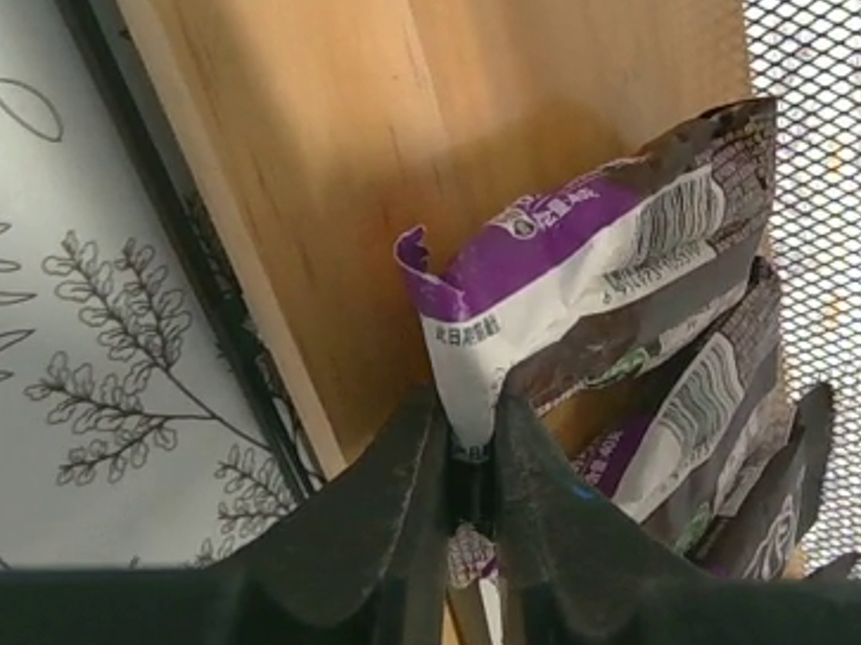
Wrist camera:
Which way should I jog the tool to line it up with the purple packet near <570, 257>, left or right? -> Right
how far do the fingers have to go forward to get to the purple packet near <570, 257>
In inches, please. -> 0.6 inches
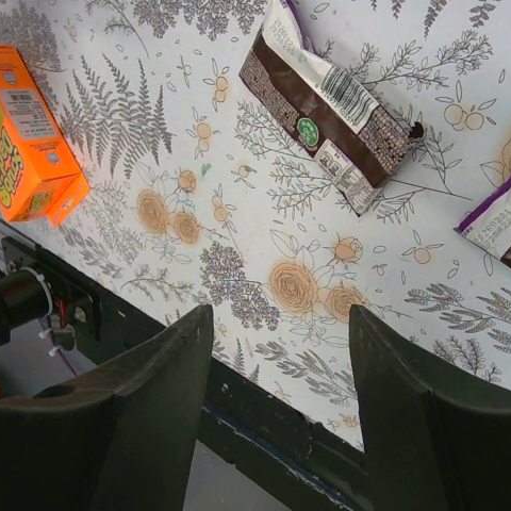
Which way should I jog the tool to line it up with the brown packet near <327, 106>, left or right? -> Right
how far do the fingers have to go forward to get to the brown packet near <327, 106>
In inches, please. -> 4.8 inches
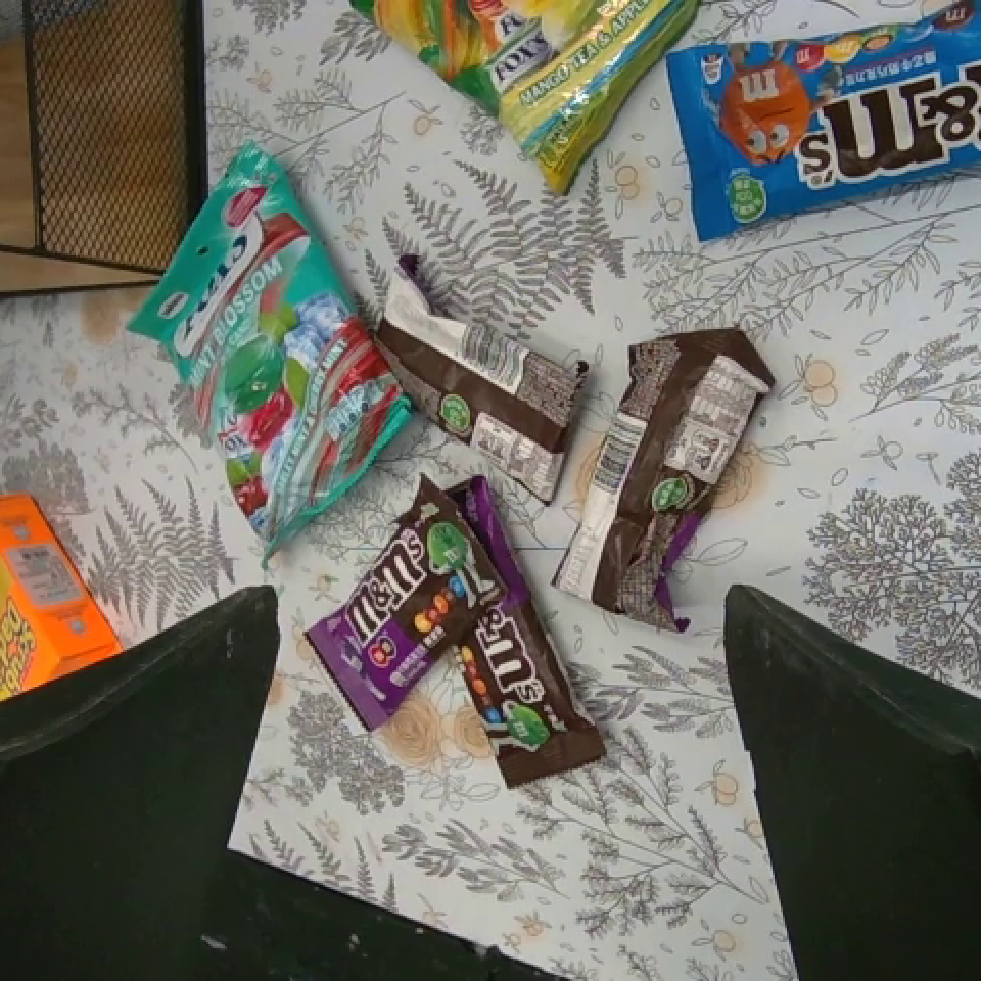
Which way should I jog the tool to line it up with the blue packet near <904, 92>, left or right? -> Right
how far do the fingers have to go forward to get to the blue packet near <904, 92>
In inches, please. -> 6.5 inches
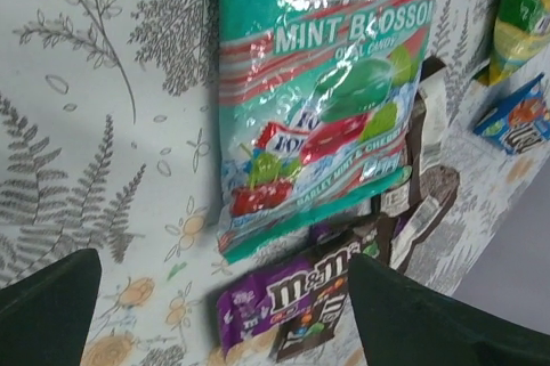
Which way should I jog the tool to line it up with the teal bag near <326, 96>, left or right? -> Right
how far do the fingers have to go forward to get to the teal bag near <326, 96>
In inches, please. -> 3.1 inches
